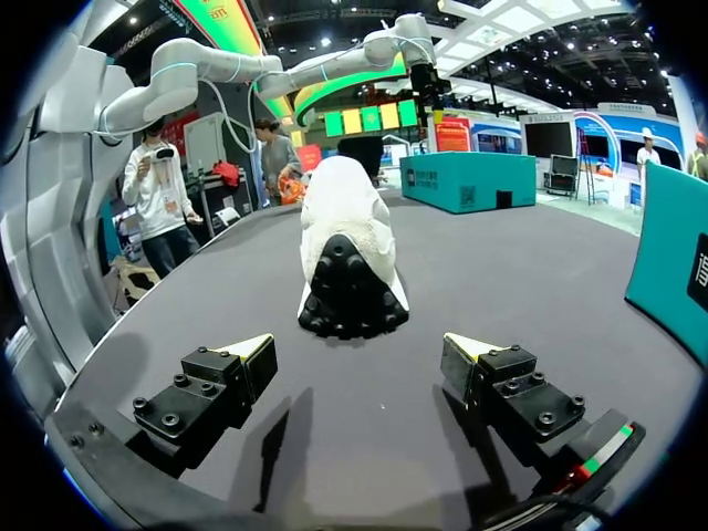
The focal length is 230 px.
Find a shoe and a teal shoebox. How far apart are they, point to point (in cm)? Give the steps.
Shoe: at (352, 293), depth ≈ 15.2 cm
Teal shoebox: at (456, 181), depth ≈ 46.1 cm
Difference in the image plane ≈ 28.7 cm
Depth difference = 46.1 - 15.2 = 30.9 cm
Distance = √(difference in the image plane² + depth difference²) = √(28.7² + 30.9²) = 42.2 cm
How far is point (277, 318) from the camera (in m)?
0.206
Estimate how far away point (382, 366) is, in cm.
13.9
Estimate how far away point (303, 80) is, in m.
0.596
